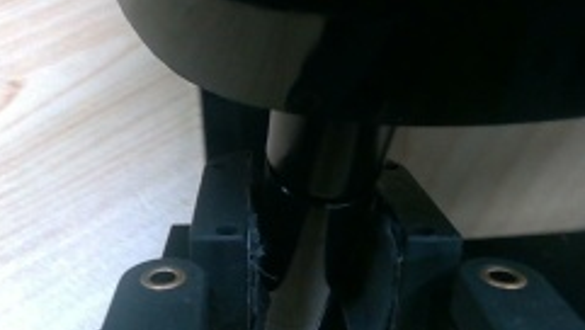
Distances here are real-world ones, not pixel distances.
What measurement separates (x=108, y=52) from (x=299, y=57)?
0.168 metres

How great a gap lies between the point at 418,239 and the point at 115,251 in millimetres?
100

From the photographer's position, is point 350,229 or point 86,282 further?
point 86,282

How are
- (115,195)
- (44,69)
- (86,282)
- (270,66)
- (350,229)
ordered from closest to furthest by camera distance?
(270,66) < (350,229) < (86,282) < (115,195) < (44,69)

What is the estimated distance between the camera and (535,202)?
0.180 m

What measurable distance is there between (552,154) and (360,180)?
0.451 feet

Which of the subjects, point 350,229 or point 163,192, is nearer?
point 350,229

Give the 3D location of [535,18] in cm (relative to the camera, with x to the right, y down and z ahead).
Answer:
(2.5, -1.5, 5.7)

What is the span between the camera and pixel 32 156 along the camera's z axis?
16.9cm

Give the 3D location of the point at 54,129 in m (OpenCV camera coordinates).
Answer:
(-0.082, -0.012, 0.179)

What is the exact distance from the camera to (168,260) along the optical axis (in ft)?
0.257

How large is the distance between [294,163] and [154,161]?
0.324 feet

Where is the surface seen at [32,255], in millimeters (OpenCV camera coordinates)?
(-74, 26, 145)

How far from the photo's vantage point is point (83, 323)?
0.133m

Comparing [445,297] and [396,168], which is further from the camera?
[396,168]

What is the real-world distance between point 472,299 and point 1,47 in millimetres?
203

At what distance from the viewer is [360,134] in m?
0.082

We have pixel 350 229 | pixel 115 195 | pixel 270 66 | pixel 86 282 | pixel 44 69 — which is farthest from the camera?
pixel 44 69

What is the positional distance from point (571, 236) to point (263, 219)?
121 millimetres

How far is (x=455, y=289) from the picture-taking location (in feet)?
0.255

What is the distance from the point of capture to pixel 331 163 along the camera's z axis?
8.5 cm

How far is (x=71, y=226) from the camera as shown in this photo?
0.153 m

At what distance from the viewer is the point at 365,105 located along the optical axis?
0.064 meters
